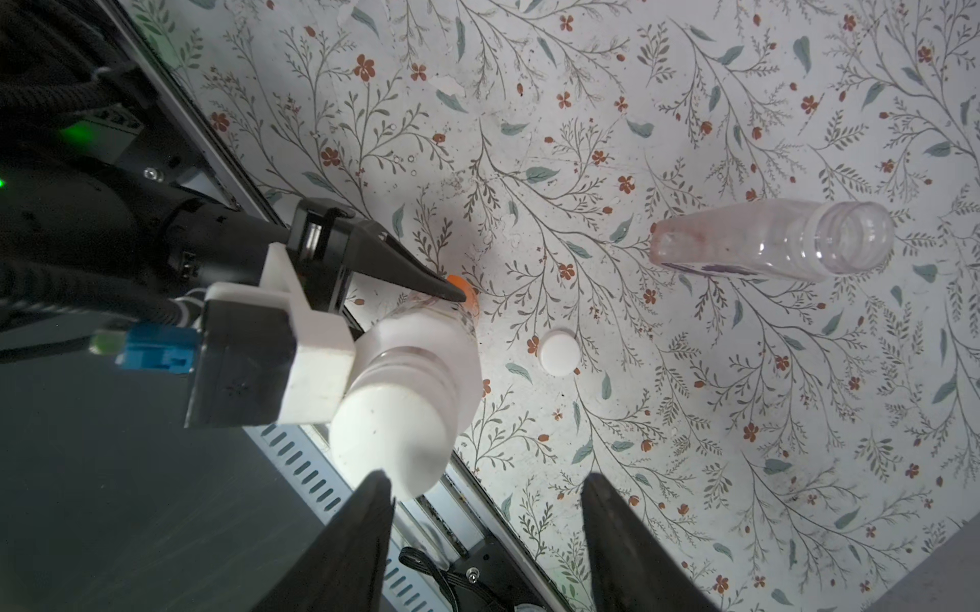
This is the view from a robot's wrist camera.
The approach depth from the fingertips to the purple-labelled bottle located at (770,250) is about 14.2 cm.
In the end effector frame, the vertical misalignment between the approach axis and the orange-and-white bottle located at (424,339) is 0.2 cm up.
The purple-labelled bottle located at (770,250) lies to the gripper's right.
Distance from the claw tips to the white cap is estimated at 4.5 cm.
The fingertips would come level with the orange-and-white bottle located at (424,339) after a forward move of 7.1 cm.
